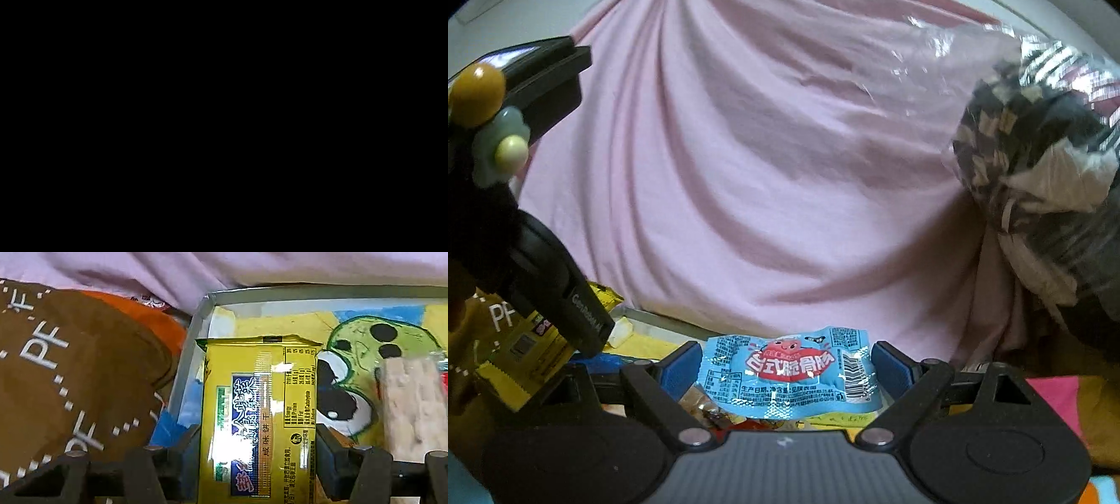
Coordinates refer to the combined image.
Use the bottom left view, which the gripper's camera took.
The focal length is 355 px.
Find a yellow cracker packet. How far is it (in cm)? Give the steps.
Location: (259, 433)
Edge pixels: (201, 431), (315, 433)
Apparent span = sqrt((315 - 201)**2 + (433 - 431)**2) = 114 px
Real span ~ 4.4 cm
Depth = focal length * real span / apparent span = 355 * 4.4 / 114 = 13.7 cm
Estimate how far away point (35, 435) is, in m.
0.17
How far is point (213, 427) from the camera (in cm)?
13.6
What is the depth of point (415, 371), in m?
0.19
